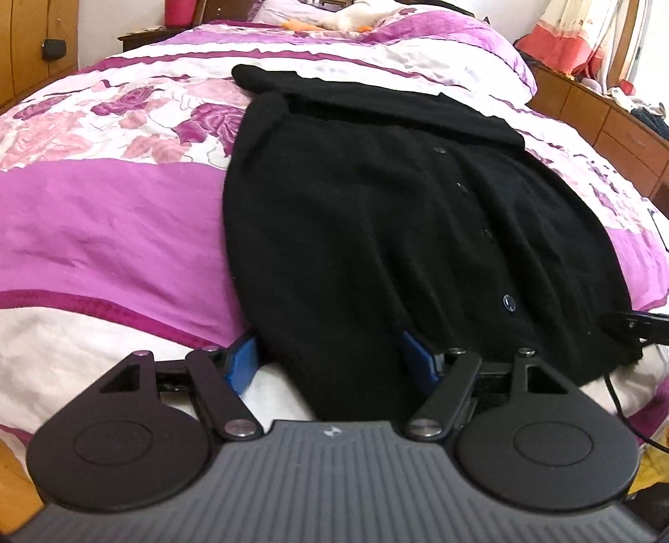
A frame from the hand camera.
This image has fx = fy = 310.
Please compute the straight-line distance between the black cardigan located at column 376, row 234 and the bed located at column 105, row 234. Measure in mm. Digits only.
165

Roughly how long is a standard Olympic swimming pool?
An Olympic swimming pool is 50 metres long.

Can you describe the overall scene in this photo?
A black buttoned garment lies on a bed with a purple, white and pink floral cover. Dark gripper parts with blue tips fill the bottom of the view, and wooden furniture and a curtain are visible in the background.

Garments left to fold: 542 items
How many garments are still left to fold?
There are 542 items left to fold.

Is the bed located at column 105, row 234 more remote from the camera than the spot at pixel column 392, row 204? (Y/N)
N.

From where this photo was taken, how far away is the spot at pixel column 283, row 270 (mm)? Digits only.
158

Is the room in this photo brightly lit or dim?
The room is brightly lit.

How far off is the black cardigan located at column 376, row 234 from whoever took this picture (mm)? Digits only.
186

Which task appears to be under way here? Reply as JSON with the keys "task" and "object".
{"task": "handling or folding clothing on a bed", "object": "black buttoned garment"}

